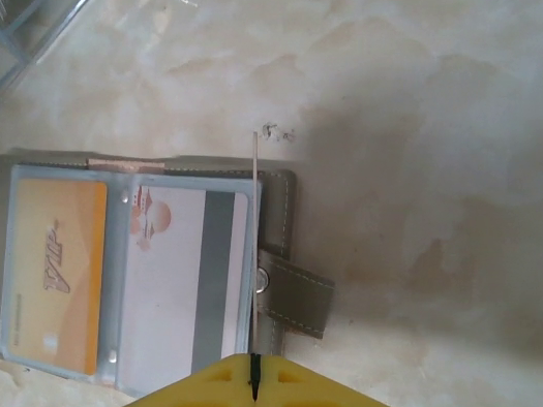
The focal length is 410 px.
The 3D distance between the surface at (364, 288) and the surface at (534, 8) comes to 4.2 inches.
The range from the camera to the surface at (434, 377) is 5.5 inches.
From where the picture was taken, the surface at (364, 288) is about 5.9 inches away.
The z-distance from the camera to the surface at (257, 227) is 6.0 inches.
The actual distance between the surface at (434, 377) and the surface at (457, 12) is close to 5.0 inches.
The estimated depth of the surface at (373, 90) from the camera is 6.0 inches.
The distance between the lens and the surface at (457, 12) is 5.7 inches.
